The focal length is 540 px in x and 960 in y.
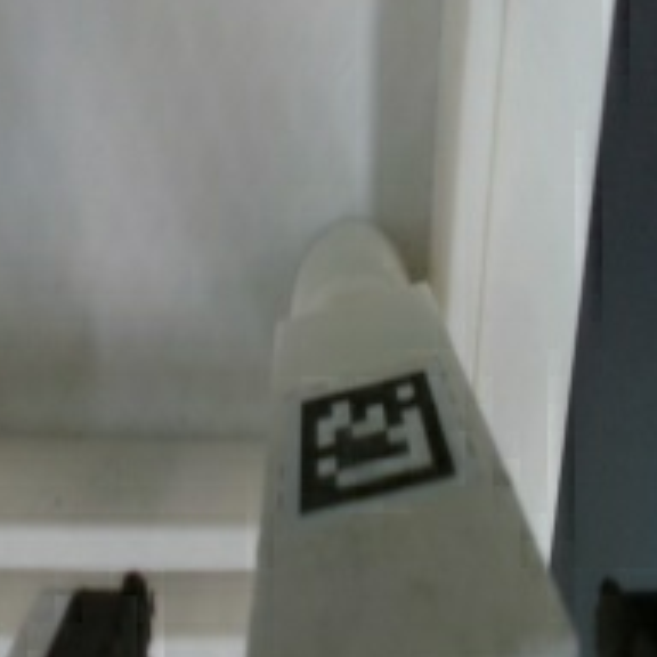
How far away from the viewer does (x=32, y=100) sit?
13.0 cm

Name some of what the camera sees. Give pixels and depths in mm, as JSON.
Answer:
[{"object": "tagged leg", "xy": [384, 480], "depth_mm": 74}]

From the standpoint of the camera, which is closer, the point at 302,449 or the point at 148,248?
the point at 302,449

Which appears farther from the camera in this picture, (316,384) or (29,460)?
(29,460)

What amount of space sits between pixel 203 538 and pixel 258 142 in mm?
56

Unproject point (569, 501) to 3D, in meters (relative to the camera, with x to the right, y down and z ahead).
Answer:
(0.070, 0.028, 0.157)

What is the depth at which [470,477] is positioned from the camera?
7.2 cm

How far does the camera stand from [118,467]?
5.57 inches

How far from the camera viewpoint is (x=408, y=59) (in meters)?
0.129

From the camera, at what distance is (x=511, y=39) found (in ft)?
0.339

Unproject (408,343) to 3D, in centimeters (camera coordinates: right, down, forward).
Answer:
(1.5, 0.2, 9.7)

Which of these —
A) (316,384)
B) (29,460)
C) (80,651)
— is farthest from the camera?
(29,460)

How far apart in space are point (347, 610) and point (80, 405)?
11.1cm

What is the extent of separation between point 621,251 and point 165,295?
0.119m

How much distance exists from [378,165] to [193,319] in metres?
0.053

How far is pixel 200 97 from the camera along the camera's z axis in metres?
0.130

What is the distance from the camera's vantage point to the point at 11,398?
14.6 cm

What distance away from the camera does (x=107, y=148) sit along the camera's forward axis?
13.3cm
